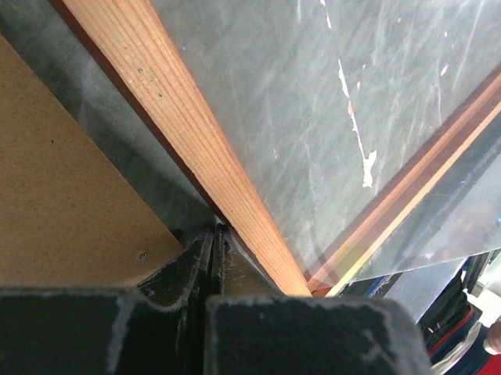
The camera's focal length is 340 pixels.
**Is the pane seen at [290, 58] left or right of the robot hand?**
right

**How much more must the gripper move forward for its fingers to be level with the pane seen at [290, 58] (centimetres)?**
4.3 cm

